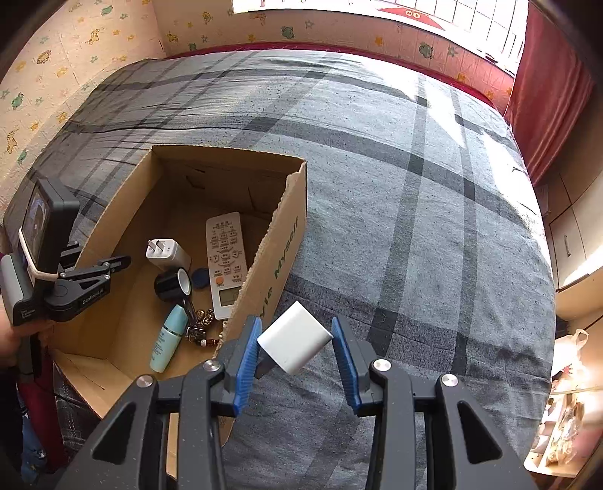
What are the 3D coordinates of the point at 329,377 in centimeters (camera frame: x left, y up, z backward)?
(-3.4, -12.5, -22.6)

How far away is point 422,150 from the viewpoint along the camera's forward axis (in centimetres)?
36.6

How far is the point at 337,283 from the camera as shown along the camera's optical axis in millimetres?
270

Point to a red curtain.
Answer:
(547, 98)

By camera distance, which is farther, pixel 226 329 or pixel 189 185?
pixel 189 185

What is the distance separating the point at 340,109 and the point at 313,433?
1.867 feet

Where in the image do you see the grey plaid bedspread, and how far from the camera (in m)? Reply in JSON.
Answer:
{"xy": [415, 189], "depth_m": 0.327}

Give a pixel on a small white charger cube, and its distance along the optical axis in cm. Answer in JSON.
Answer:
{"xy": [294, 341], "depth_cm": 10.5}

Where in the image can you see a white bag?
[573,347]

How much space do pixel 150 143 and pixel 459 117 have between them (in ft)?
2.678

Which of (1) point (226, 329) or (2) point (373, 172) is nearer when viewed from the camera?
(1) point (226, 329)

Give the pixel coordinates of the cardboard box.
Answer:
(286, 241)

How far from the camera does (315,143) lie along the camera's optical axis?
374 millimetres

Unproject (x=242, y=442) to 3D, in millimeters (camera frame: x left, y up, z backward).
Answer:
(60, -200, -194)

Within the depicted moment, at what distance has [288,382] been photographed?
8.87 inches

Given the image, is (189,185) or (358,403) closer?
(358,403)

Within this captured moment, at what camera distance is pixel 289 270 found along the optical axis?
0.262m

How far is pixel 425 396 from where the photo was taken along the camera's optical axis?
61 mm

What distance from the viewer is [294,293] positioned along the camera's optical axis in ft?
0.877

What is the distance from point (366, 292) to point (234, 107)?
0.500 metres

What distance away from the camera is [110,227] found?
0.691ft

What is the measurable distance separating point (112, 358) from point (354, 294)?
349 millimetres
